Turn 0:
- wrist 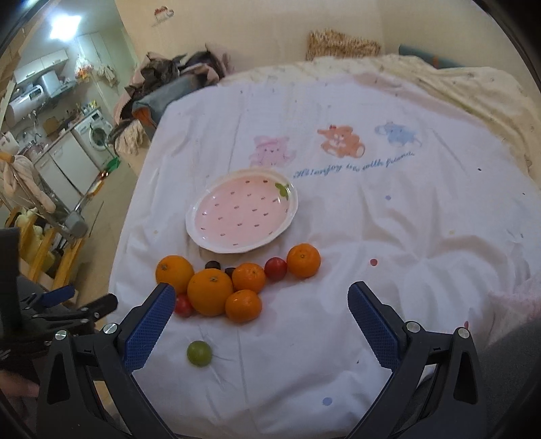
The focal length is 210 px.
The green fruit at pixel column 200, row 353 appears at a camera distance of 7.7 inches.
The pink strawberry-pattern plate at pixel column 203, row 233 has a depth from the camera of 13.6 inches.
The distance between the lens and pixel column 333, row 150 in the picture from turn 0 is 16.5 inches.
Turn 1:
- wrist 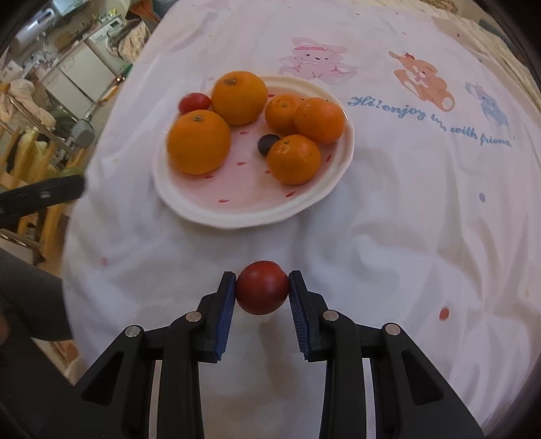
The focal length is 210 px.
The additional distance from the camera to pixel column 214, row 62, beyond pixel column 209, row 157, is 3.3 inches.
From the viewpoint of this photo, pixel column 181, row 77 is 10.1 inches away.
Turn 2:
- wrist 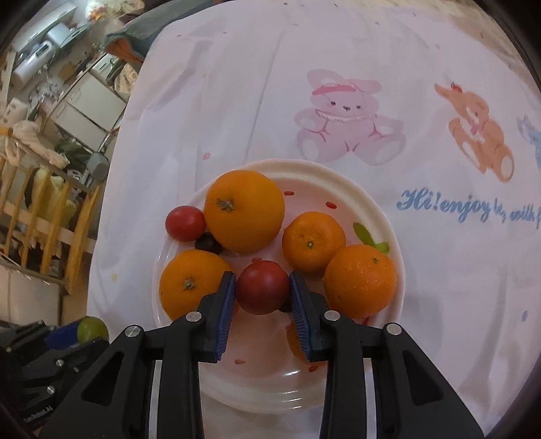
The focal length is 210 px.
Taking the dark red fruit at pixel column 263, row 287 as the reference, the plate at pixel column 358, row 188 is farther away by 1.1 inches.
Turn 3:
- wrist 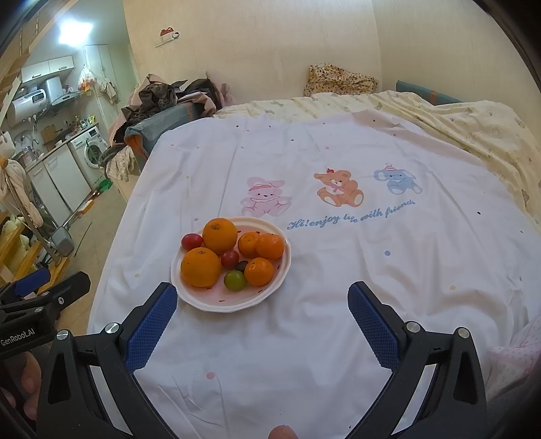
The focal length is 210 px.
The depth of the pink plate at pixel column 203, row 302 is 10.7 inches.
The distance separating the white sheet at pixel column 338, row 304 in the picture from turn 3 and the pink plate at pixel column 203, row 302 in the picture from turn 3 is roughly 7.4 inches.
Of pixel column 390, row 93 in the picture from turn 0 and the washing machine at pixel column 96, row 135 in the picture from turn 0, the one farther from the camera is the washing machine at pixel column 96, row 135 in the picture from turn 0.
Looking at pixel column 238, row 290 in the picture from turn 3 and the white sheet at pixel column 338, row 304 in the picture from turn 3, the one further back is pixel column 238, row 290 in the picture from turn 3.
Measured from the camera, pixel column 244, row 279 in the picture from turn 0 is 10.1 inches away.
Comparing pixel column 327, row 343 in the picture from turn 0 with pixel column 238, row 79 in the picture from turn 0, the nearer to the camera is pixel column 327, row 343 in the picture from turn 0.
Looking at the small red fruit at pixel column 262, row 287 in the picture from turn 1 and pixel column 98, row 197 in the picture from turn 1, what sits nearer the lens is the small red fruit at pixel column 262, row 287 in the picture from turn 1.
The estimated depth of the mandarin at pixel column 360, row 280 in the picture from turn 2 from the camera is 3.9 inches.
